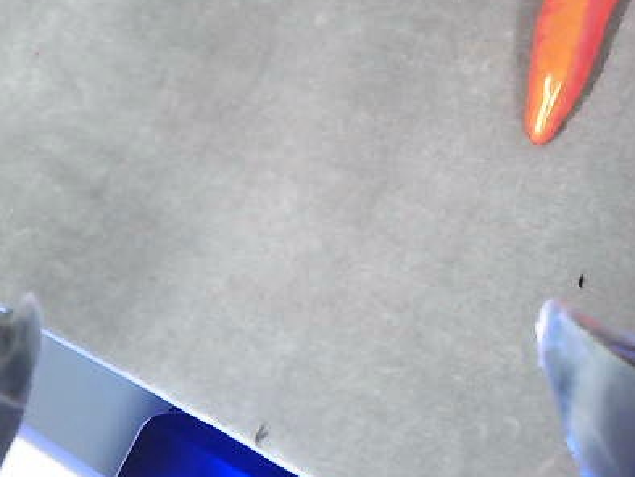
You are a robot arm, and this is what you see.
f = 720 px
Input: depth of the grey mottled matte worktop at column 219, row 102
(in centimeters)
Output: 40.1
Input: Tell me the distance from the viewpoint to the spot at column 276, row 44. (in centimeters)
Output: 40.0
Input: Which is further off, the spot at column 247, row 323 or the spot at column 595, row 337?
Output: spot at column 247, row 323
Input: Please tell me the depth of the spot at column 232, row 229 as seen from the camera. (in centimeters)
Output: 38.1
Input: The spot at column 569, row 400 vs the spot at column 41, row 197: is the first one farther from the camera? Yes or no?
Output: No.
Input: Would you say the spot at column 319, row 44 sits under 100 cm away from the camera? Yes or no?
Output: Yes.
